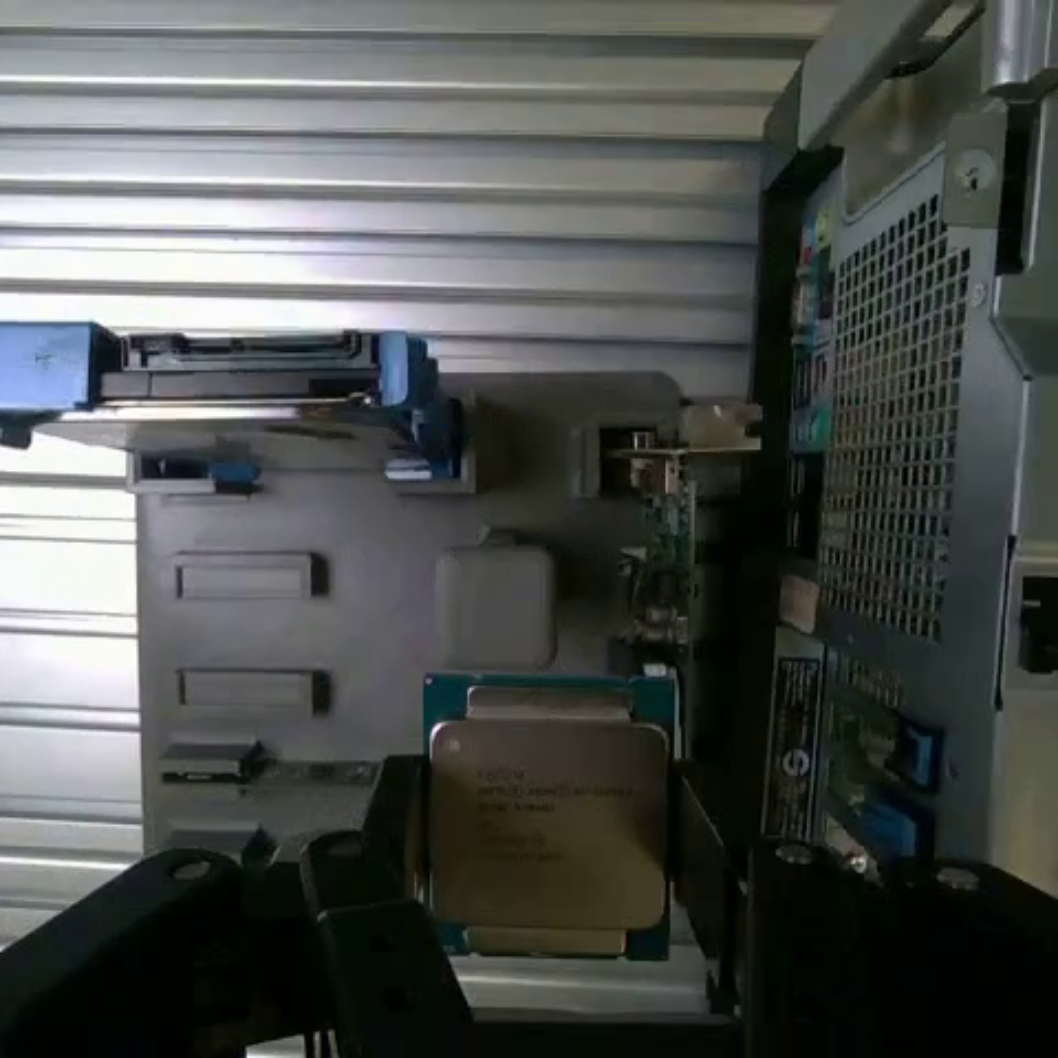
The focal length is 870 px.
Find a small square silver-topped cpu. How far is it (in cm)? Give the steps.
Position in the image: (547, 810)
Endpoints: (548, 721), (548, 929)
Span in pixels = 929 - 721 = 208 px
Real span ≈ 3.3 cm
Depth = focal length × real span / span in pixels = 870 × 3.3 / 208 = 13.8 cm
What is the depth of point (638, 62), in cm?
33.7
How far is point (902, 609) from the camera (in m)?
0.223
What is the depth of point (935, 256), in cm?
21.3
